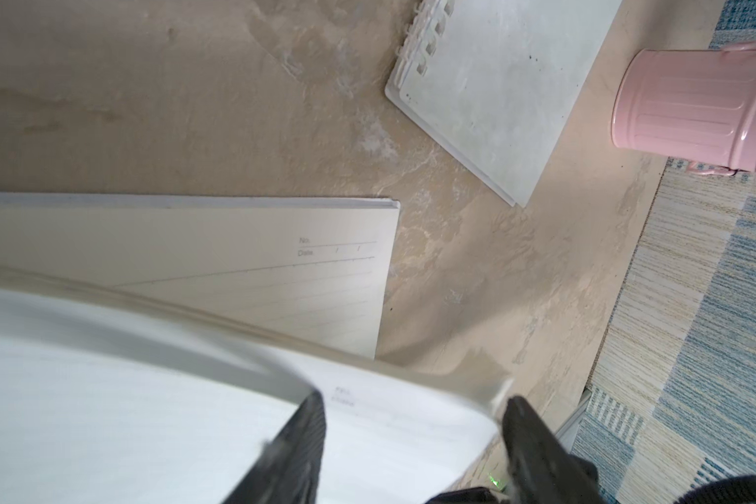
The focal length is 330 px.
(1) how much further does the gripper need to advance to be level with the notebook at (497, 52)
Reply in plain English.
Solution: The fingertips would draw level with the notebook at (497, 52) after a forward move of 0.14 meters.
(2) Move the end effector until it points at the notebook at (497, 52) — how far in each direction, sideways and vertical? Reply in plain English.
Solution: For a straight-on approach to the notebook at (497, 52), shift the end effector 0.04 meters to the right and 0.09 meters up.
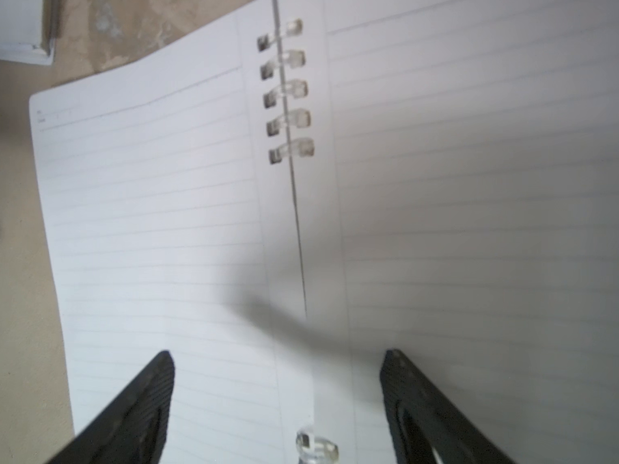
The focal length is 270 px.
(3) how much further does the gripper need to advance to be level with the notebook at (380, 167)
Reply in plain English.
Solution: The fingertips would draw level with the notebook at (380, 167) after a forward move of 0.03 meters.
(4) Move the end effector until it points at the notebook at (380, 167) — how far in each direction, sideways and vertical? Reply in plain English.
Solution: For a straight-on approach to the notebook at (380, 167), shift the end effector 0.04 meters to the right and 0.06 meters up.
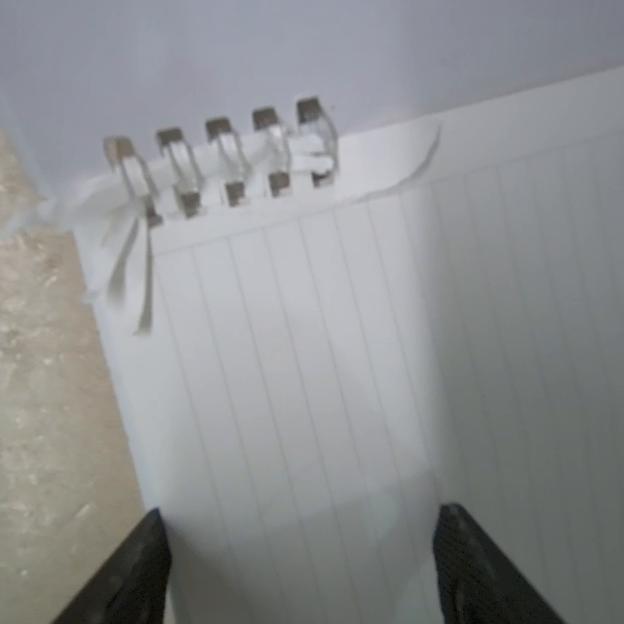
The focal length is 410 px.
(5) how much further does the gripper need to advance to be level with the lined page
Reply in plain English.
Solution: The fingertips would draw level with the lined page after a forward move of 0.03 meters.
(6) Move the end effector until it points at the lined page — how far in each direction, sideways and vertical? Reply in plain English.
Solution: For a straight-on approach to the lined page, shift the end effector 0.07 meters to the right and 0.03 meters up.
